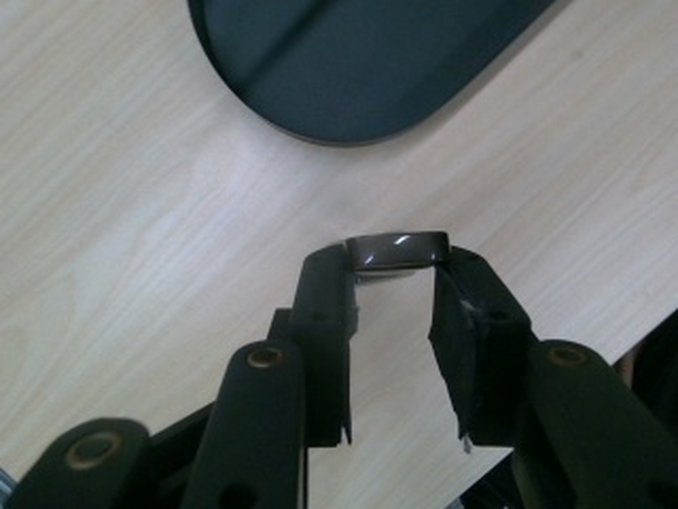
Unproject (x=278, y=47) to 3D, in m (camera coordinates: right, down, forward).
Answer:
(-0.032, -0.110, 0.245)

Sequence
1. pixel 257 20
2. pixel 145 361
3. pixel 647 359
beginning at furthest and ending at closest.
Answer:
1. pixel 647 359
2. pixel 145 361
3. pixel 257 20

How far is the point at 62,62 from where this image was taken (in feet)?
0.810

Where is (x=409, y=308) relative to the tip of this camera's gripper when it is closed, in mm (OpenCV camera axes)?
(28, 25, 150)

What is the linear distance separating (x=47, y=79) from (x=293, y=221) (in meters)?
0.153

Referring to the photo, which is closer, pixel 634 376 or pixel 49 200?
pixel 49 200

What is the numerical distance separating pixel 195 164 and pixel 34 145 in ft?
0.290

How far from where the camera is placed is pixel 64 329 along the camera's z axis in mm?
262

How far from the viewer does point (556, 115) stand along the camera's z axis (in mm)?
252

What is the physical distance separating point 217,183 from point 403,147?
10.5cm

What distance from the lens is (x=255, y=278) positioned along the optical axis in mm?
260

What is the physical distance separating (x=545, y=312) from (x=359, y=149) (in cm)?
14.2

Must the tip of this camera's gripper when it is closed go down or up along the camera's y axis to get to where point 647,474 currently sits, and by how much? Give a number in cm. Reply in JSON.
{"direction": "down", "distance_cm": 1.7}

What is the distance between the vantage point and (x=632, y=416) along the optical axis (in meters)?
0.057

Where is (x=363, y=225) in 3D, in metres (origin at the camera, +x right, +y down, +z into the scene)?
(0.014, -0.016, 0.258)

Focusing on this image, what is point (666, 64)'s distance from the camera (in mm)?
249

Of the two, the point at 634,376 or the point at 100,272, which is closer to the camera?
the point at 100,272

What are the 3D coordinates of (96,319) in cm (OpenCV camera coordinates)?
(-13.8, 3.7, 26.2)

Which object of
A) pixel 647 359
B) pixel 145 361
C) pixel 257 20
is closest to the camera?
pixel 257 20

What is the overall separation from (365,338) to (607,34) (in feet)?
0.704

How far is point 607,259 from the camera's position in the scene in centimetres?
26.0

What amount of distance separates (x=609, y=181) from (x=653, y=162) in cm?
2.7

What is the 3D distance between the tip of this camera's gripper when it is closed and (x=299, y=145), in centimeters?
15.9

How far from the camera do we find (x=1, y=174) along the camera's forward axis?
253 millimetres

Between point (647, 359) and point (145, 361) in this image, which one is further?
point (647, 359)

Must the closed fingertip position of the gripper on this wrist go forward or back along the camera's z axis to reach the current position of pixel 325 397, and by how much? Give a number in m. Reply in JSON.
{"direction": "back", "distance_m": 0.035}

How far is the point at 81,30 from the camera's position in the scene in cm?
24.5
